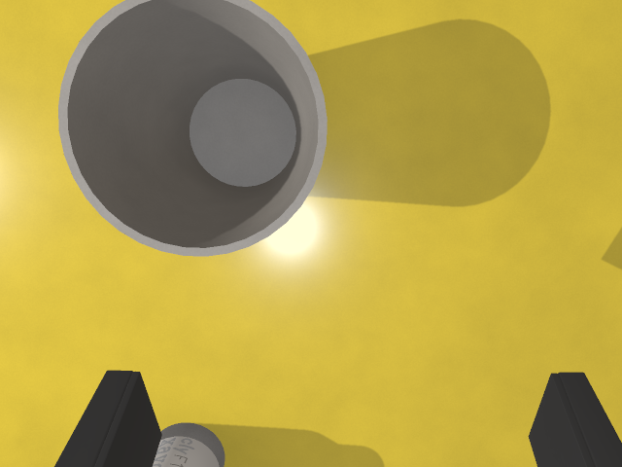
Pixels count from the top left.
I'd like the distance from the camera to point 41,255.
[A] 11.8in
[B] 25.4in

[A] 11.8in

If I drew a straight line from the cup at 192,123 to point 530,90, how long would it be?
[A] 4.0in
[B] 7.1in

[B] 7.1in

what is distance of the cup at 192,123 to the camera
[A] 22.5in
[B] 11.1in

[B] 11.1in

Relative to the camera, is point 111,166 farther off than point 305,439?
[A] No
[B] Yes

[A] No

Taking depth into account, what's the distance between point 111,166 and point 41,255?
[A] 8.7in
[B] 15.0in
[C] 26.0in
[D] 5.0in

[D] 5.0in

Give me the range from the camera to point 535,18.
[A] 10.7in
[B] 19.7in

[A] 10.7in

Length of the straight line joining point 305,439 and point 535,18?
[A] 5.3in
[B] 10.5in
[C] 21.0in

[B] 10.5in

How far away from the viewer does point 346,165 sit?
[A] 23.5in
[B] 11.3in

[B] 11.3in

